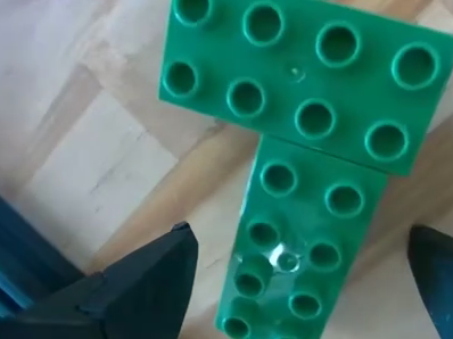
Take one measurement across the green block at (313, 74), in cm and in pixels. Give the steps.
Real size ≈ 5.9 cm
Opposite edges: (167, 35), (435, 108)
Size in the image = √((435 - 167)² + (108 - 35)²) = 278 px
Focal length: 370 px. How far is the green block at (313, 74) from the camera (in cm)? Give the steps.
Depth = focal length · real size / size in the image = 370 · 5.9 / 278 = 7.9 cm
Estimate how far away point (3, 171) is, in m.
0.131
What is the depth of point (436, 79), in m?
0.073
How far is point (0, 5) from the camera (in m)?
0.109
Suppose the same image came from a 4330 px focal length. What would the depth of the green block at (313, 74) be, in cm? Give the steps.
Depth = focal length · real size / size in the image = 4330 · 5.9 / 278 = 91.9 cm
